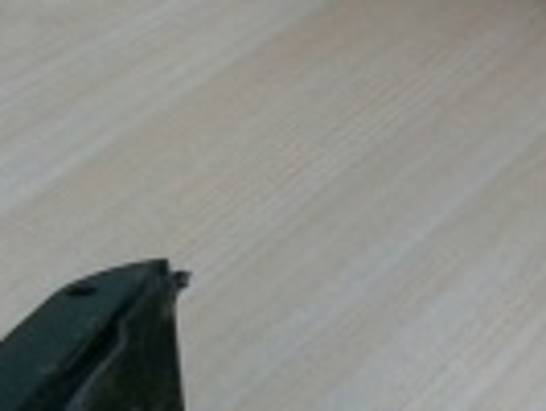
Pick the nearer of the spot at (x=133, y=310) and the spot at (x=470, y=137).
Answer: spot at (x=133, y=310)
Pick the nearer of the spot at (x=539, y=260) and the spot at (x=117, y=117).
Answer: spot at (x=539, y=260)
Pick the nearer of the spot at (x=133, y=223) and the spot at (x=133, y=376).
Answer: spot at (x=133, y=376)
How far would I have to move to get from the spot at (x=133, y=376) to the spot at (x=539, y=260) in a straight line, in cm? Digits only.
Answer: 12.4
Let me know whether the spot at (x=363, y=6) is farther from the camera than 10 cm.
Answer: Yes.
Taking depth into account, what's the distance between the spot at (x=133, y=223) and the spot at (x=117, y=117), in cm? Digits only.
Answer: 3.8
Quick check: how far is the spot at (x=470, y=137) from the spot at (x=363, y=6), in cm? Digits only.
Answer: 6.2
